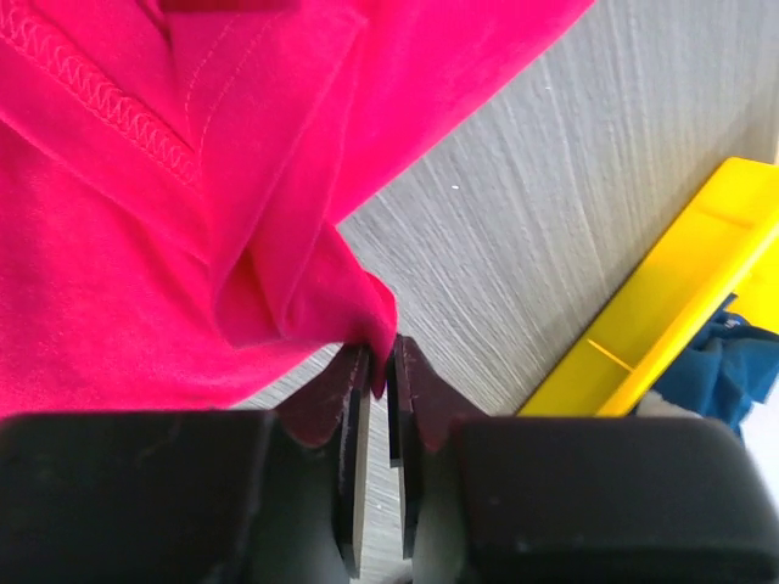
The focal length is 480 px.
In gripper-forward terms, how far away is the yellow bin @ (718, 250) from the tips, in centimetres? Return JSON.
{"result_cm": 14.5}
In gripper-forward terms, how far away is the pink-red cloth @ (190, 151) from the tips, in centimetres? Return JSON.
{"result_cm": 4.2}
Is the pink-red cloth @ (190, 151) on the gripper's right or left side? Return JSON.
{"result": "left"}
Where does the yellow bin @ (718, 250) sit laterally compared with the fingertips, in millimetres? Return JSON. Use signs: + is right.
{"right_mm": 223}
